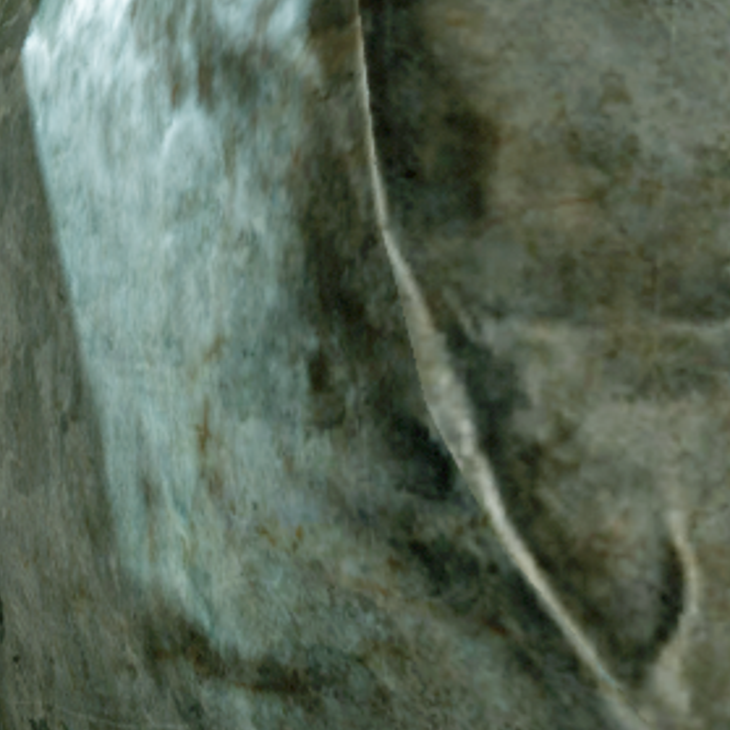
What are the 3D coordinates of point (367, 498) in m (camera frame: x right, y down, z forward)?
(0.00, 0.15, 0.92)

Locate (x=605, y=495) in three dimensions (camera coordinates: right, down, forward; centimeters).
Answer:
(24, 13, 79)

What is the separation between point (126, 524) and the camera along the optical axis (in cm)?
133

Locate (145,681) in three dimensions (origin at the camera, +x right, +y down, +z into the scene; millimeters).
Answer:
(-345, 502, 1294)

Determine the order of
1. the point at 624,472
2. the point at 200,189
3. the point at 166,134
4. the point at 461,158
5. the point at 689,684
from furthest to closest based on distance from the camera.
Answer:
the point at 166,134 → the point at 200,189 → the point at 461,158 → the point at 624,472 → the point at 689,684

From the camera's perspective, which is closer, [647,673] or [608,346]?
[647,673]

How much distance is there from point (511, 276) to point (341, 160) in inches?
8.7

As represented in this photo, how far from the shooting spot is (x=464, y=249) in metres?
0.89

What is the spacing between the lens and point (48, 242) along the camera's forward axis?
5.34 feet

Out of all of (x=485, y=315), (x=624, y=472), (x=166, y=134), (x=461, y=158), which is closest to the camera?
(x=624, y=472)

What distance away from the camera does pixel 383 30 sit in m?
0.96

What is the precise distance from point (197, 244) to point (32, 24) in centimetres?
82

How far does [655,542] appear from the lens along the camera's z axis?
770 mm

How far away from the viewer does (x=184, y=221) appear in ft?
3.97

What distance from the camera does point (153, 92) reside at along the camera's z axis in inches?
51.1

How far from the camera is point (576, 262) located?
0.88m

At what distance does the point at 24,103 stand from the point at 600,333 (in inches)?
50.6

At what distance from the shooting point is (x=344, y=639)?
3.17 feet

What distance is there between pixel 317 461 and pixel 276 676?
31 cm

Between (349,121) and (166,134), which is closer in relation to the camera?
(349,121)

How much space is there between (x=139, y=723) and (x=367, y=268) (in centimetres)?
87

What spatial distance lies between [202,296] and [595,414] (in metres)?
0.57

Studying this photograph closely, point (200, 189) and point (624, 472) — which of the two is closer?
point (624, 472)
